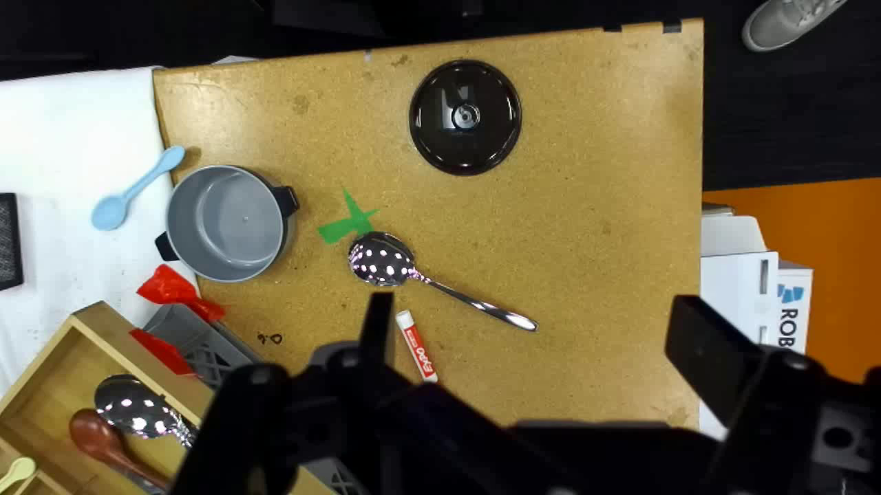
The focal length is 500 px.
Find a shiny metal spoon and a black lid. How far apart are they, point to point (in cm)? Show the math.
Shiny metal spoon: pixel (380, 256), depth ≈ 56.6 cm
Black lid: pixel (466, 102), depth ≈ 53.8 cm
Gap across the image ≈ 19.1 cm
Depth gap = 56.6 − 53.8 = 2.8 cm
Straight-line distance = √(gap across the image² + depth gap²) = √(19.1² + 2.8²) = 19.3 cm
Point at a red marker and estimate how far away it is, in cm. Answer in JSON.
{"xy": [405, 318], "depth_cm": 58.9}
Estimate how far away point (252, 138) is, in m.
0.56
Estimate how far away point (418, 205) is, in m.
0.58
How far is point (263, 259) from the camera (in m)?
0.58
